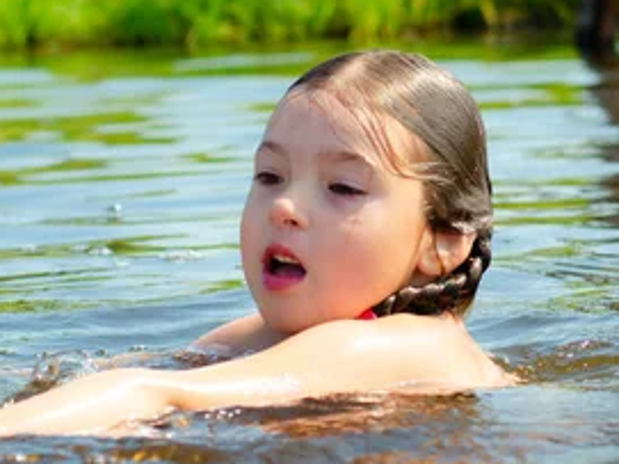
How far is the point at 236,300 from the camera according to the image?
5763 mm

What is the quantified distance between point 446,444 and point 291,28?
1263 centimetres

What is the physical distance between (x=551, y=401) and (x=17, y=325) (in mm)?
1774

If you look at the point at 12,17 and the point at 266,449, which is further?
the point at 12,17

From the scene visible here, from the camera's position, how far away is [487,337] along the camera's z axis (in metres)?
5.22

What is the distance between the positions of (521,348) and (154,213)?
8.99ft

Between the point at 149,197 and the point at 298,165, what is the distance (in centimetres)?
365

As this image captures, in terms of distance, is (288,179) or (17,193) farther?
(17,193)

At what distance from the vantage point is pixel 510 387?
14.3 feet

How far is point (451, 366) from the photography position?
4.29m

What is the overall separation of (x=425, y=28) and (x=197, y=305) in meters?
11.1

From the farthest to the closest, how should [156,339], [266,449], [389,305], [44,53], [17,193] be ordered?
[44,53], [17,193], [156,339], [389,305], [266,449]

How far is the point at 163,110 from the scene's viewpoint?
35.9ft

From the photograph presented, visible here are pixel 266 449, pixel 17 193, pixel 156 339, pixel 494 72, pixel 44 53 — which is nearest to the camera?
pixel 266 449

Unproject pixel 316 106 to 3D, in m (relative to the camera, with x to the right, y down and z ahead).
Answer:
(0.01, -0.25, 4.23)

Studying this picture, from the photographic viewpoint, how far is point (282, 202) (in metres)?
4.13

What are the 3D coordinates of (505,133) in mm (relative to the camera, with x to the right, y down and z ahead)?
(855, -427, 9440)

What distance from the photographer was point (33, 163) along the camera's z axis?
29.4 ft

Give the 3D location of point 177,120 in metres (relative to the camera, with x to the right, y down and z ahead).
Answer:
(-0.64, -0.54, 10.45)

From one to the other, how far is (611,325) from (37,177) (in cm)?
391

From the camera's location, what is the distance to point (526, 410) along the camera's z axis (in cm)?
405

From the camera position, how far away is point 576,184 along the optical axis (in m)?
7.80
